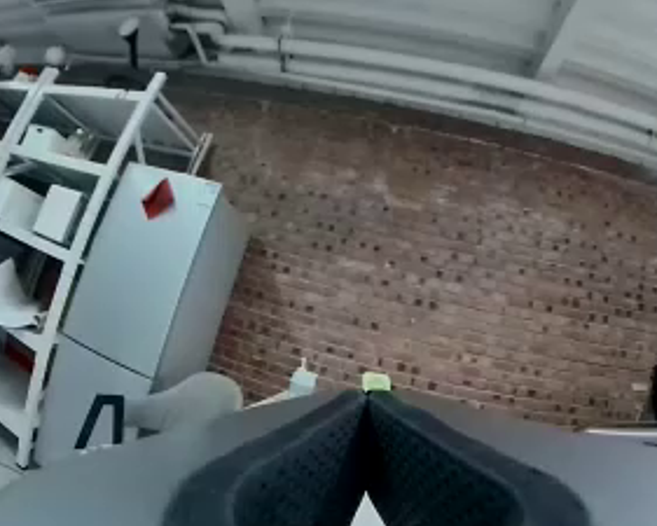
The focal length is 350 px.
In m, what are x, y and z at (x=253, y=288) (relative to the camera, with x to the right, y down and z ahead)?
(-0.426, 0.150, 2.012)

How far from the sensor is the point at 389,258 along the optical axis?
1.960 m

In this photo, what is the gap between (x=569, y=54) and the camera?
1659 millimetres

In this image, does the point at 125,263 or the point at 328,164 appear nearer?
the point at 125,263

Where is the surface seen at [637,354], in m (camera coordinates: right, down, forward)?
(1.820, 0.606, 1.667)

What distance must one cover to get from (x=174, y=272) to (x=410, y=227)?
1.263 meters

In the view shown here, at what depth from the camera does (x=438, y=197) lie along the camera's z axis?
1.997 metres

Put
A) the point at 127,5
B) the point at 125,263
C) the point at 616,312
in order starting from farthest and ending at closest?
the point at 127,5 → the point at 616,312 → the point at 125,263

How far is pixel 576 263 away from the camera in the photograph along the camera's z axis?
1.818m

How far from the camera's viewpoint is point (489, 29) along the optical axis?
5.616 ft

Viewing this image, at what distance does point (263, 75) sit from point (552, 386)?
271.8cm

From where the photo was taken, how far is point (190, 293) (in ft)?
4.882

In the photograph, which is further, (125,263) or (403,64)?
(403,64)

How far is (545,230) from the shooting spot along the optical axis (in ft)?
6.161

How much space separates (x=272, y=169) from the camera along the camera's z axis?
84.86 inches

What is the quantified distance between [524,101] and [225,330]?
2201 mm

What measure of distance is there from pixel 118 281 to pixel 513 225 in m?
2.073

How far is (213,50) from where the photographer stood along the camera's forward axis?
213.0 centimetres

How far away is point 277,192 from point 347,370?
1.111 meters

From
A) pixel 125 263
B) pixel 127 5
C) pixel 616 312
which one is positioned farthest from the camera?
pixel 127 5

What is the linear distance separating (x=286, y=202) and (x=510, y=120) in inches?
58.87

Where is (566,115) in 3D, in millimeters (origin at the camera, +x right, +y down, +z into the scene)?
(1421, -858, 1715)
